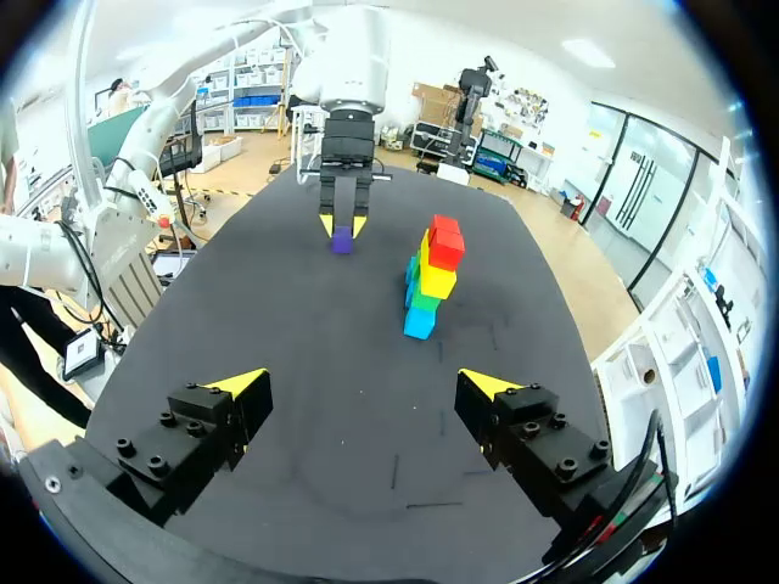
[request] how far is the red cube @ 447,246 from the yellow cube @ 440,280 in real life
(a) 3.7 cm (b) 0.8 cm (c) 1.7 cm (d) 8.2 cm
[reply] (a) 3.7 cm
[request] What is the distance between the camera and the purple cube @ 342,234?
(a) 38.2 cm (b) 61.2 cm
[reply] (a) 38.2 cm
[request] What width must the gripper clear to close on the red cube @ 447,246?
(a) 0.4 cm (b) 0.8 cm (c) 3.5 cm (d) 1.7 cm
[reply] (c) 3.5 cm
